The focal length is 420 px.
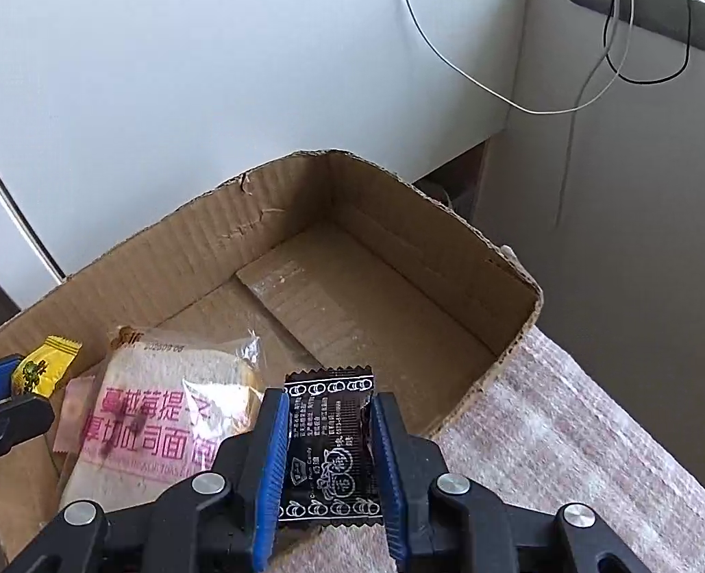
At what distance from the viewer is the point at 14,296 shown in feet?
0.75

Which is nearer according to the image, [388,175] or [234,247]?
[388,175]

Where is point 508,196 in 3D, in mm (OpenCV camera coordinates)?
(265, -152, 672)

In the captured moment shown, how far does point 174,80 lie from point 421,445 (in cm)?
26.8

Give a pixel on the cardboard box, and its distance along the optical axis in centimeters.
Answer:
(391,248), 26.1 centimeters

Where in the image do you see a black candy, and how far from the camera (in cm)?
(331, 447), 11.2 cm

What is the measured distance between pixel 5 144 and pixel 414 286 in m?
0.27

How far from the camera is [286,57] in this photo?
0.958ft

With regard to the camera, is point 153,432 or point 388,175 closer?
point 153,432

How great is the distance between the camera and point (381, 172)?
0.23 m

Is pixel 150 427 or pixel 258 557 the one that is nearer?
pixel 258 557

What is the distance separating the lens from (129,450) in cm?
15.3

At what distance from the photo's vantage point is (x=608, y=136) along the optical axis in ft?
1.53

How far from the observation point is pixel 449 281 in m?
0.23

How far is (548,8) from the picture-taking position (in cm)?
42.4

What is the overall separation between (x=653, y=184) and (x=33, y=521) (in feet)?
2.21

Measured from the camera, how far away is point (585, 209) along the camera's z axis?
1.822 ft

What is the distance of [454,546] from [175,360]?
0.15 metres

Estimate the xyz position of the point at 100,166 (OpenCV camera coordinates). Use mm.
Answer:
(-168, -83, 240)
